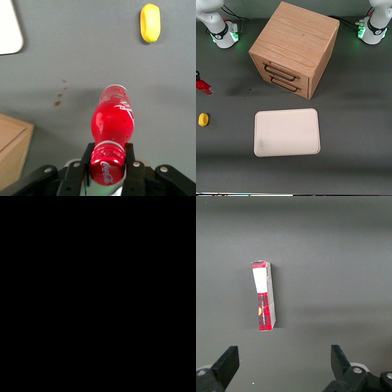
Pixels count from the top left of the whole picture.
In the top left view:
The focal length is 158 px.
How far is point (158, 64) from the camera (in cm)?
42.9
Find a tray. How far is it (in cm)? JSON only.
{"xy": [2, 28], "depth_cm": 38.6}
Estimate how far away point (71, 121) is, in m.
0.483
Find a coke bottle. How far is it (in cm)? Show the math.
Position in the image: (112, 122)
Endpoints: (92, 134), (131, 136)
Span in pixels = sqrt((131 - 92)^2 + (136 - 134)^2) = 39 px
True span: about 4.2 cm
Depth = focal length * true span / span in pixels = 158 * 4.2 / 39 = 17.0 cm
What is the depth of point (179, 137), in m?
0.512
